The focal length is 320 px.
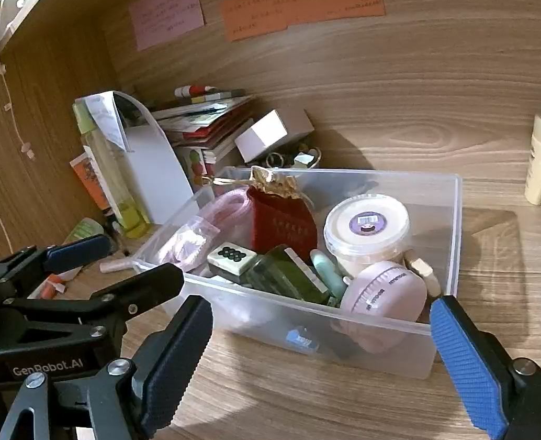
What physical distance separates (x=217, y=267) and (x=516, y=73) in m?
0.356

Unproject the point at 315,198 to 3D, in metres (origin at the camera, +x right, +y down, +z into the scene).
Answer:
(0.046, -0.022, 0.329)

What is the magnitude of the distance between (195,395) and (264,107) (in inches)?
13.98

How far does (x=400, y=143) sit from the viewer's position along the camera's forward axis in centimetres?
36.6

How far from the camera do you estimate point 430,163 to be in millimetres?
360

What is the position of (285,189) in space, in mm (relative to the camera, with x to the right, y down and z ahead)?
(14, -29, 311)

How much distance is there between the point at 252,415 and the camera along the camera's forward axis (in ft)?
0.671

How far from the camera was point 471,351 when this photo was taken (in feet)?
0.239

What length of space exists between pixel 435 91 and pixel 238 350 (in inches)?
13.13

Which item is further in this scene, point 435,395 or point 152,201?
point 152,201

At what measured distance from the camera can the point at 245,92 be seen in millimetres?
422

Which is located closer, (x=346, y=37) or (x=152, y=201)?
(x=346, y=37)

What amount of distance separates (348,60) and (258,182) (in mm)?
183

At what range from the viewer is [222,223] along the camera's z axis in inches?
10.63

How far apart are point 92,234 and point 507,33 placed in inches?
23.81

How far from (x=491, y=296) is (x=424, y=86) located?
0.237 meters

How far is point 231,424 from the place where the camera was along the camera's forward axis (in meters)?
0.202

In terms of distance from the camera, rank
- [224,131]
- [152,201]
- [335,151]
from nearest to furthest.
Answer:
1. [224,131]
2. [335,151]
3. [152,201]

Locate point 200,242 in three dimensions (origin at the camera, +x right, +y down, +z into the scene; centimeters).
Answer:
(-5.5, 1.7, 24.6)

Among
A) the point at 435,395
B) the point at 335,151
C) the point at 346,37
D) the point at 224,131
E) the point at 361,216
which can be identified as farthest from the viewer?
the point at 335,151

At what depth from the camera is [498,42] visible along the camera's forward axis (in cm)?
23.6

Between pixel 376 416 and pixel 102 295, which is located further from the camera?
pixel 376 416

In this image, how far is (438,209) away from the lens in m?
0.269
